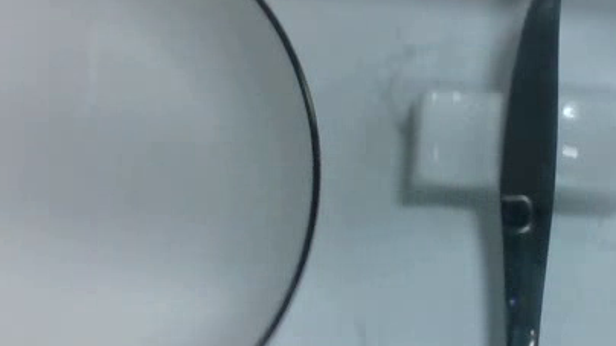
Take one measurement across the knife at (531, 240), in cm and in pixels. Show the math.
Physical size ≈ 1.4 cm
Edge pixels: (504, 239), (548, 242)
Size in pixels = √((548 − 504)² + (242 − 239)²) = 44 px
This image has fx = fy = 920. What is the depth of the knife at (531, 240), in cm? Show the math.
Distance = focal length × physical size / size in pixels = 920 × 1.4 / 44 = 29.3 cm
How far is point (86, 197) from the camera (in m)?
0.30
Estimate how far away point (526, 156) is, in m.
0.29
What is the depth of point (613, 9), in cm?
30.8
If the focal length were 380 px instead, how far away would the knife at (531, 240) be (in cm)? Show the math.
Distance = focal length × physical size / size in pixels = 380 × 1.4 / 44 = 12.1 cm
